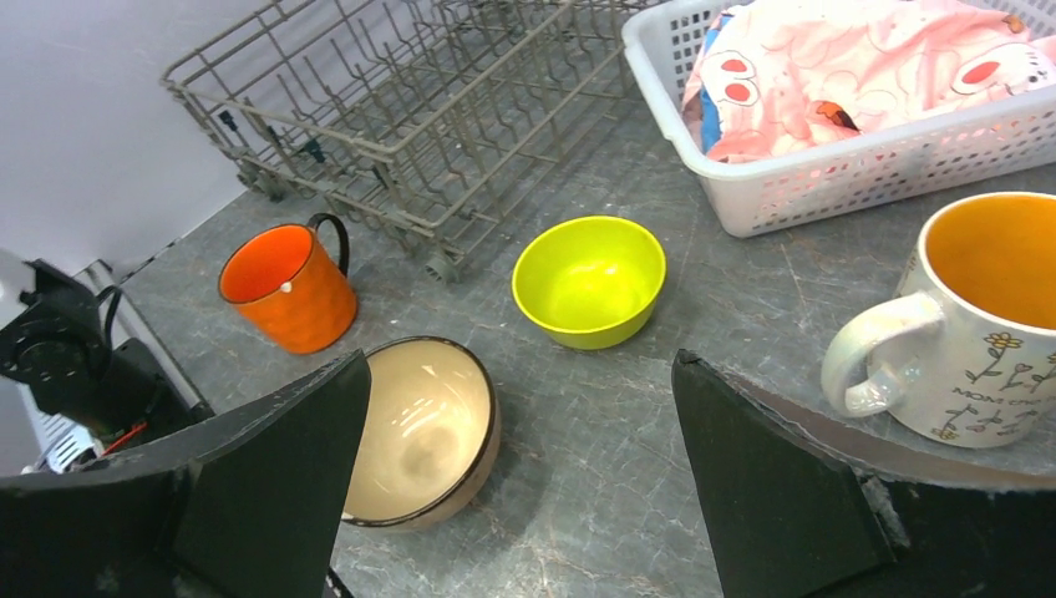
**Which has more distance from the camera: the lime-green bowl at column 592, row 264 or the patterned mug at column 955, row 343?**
Of the patterned mug at column 955, row 343 and the lime-green bowl at column 592, row 264, the one with the larger depth is the lime-green bowl.

